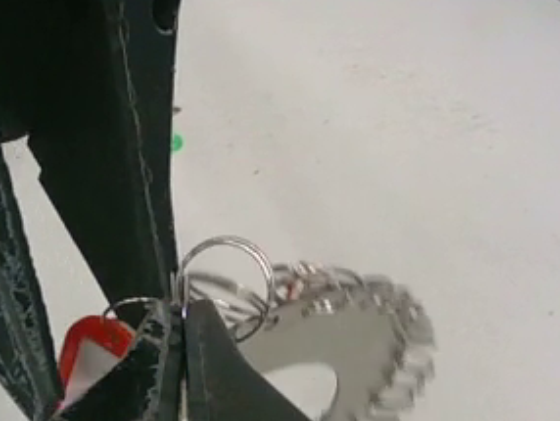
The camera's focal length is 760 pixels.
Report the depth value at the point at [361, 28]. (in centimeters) Roughly 73.4 cm.
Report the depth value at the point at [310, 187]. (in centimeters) Roughly 53.5 cm.
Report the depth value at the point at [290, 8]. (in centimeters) Roughly 75.0 cm.
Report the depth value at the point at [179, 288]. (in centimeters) Roughly 16.9 cm.
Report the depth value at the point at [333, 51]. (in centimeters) Roughly 69.3 cm.
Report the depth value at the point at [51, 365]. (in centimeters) Roughly 14.9 cm.
